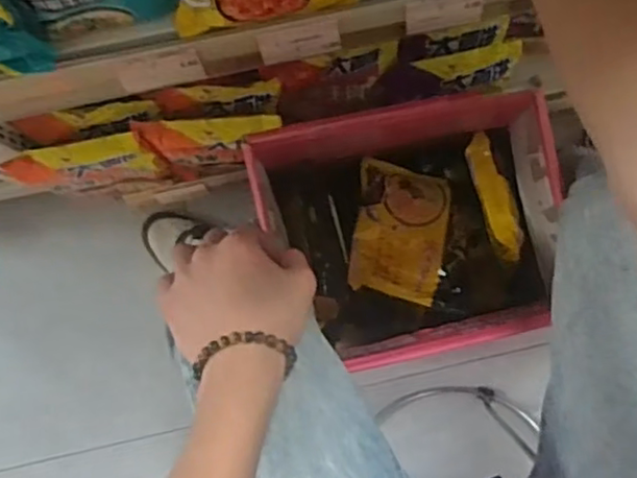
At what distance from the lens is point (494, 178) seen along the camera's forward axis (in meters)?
0.738

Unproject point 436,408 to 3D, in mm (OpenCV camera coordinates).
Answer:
(187, 266, 1024)

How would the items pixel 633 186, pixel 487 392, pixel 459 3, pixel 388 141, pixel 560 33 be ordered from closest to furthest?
pixel 633 186
pixel 560 33
pixel 459 3
pixel 388 141
pixel 487 392

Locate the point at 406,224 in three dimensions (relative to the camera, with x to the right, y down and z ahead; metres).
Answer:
(0.103, -0.016, 0.761)

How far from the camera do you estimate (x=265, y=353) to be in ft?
1.495

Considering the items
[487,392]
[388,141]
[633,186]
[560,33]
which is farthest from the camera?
[487,392]

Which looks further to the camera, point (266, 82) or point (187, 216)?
point (187, 216)

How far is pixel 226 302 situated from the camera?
47.0 cm

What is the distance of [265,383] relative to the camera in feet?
1.462

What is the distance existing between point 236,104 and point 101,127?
0.513 ft

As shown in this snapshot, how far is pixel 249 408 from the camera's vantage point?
432 mm

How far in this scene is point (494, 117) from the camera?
2.178 feet

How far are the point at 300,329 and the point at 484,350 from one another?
0.624m

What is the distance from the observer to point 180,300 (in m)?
0.488

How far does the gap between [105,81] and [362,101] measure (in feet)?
1.175

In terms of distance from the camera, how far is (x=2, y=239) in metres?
1.043

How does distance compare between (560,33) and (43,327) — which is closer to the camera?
(560,33)

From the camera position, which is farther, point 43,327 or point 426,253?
point 43,327

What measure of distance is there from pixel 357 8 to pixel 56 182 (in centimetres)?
45.8

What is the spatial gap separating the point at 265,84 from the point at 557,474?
1.691ft

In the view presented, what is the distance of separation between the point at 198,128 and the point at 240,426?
1.432ft

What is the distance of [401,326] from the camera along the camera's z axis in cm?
87.0

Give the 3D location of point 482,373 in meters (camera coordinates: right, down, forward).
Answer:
(0.264, 0.215, 1.037)
